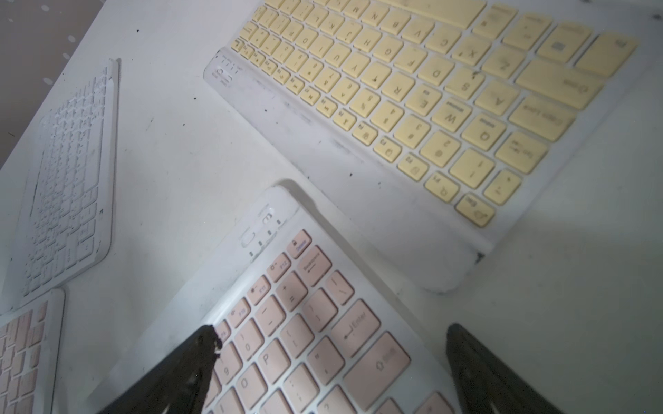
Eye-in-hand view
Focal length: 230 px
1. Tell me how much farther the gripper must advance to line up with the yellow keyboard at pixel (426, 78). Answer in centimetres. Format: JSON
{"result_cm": 7.6}
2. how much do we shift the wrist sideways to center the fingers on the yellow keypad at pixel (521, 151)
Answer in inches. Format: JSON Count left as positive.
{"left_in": -3.2}
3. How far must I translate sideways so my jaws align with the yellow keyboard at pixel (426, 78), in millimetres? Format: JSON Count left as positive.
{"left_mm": -50}
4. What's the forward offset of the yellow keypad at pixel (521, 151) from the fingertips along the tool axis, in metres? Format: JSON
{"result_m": 0.037}
